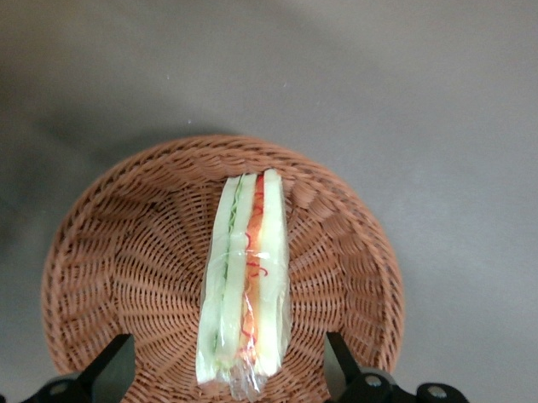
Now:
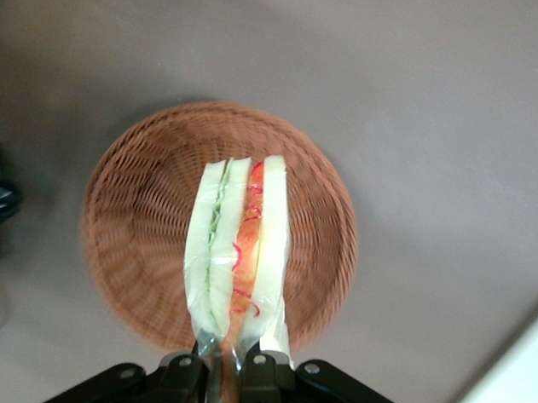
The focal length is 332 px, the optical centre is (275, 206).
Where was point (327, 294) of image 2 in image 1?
hidden
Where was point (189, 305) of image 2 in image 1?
moved
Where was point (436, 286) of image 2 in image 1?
[485, 374]
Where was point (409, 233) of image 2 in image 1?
[455, 307]
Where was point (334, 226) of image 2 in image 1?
[372, 299]
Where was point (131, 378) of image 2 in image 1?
on the gripper
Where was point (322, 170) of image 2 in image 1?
[363, 230]
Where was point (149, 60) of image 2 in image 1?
[152, 81]
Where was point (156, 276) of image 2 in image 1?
[136, 349]
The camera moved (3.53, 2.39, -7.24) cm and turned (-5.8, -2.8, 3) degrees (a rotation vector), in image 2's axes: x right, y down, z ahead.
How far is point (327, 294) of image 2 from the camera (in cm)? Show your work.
Same point in image 1: hidden, so can't triangulate
Estimated depth ≈ 36.2 cm
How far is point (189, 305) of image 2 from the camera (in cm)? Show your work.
Same point in image 1: it moved, so can't triangulate
Estimated depth ≈ 13.2 cm
